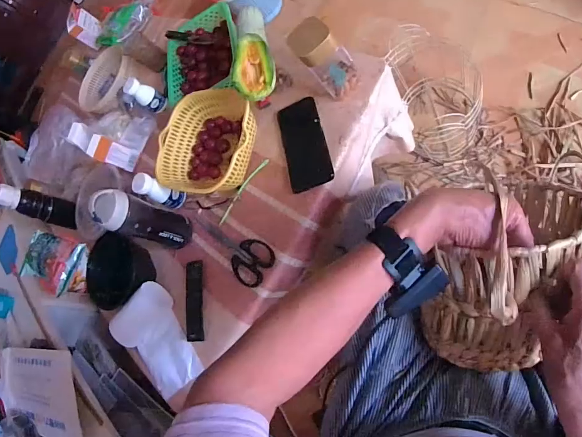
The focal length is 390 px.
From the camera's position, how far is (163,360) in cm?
67.1

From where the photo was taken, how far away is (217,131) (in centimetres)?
71.5

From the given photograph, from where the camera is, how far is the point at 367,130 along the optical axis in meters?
0.618

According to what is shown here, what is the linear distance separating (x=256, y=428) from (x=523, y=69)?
1.040m

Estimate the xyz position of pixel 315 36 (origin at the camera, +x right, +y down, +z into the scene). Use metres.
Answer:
(0.041, -0.257, 0.509)

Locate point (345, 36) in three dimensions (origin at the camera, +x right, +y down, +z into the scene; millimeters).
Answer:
(198, -588, 1162)

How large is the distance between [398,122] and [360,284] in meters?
0.445

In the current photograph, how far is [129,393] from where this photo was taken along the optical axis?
2.456 ft

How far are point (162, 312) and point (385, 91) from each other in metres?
0.563

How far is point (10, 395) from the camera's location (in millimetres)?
628

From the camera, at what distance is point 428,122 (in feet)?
3.198

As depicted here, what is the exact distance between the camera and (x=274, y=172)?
0.652m

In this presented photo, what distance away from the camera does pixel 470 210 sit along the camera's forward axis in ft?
1.120

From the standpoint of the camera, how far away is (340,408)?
47.0cm

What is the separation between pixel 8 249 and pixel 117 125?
510mm

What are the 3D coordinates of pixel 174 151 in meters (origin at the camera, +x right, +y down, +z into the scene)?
(-0.224, -0.128, 0.713)
